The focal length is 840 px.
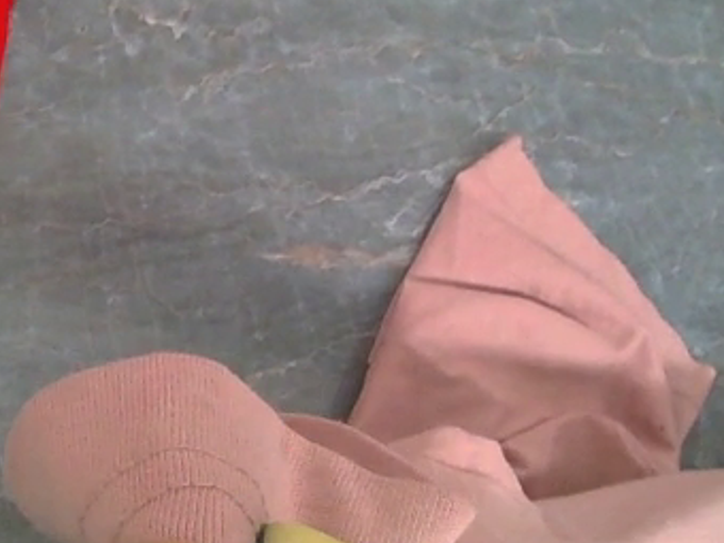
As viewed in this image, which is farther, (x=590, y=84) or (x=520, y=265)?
(x=590, y=84)

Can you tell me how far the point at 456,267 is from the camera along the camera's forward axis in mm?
402

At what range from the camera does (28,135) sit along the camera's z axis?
1.111ft

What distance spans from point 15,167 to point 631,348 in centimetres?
29.4

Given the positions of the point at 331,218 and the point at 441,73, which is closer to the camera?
the point at 331,218

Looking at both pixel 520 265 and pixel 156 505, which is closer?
pixel 156 505

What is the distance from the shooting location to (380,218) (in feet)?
1.325

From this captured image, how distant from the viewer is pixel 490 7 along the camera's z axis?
471mm

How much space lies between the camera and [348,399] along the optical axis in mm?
372

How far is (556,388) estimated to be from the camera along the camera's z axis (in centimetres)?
39.9

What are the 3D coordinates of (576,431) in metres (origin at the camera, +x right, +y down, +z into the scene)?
(0.093, 0.070, 0.386)

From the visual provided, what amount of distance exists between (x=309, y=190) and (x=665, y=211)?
0.211m

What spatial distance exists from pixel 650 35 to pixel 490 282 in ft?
0.701

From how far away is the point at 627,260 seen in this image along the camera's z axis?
0.463m

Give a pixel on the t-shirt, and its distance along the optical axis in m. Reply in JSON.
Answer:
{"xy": [177, 467], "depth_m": 0.085}

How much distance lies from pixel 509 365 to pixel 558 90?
6.65 inches

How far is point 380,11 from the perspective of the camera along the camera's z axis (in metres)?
0.437

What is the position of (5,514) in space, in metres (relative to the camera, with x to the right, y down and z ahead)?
(-0.133, 0.091, 0.298)
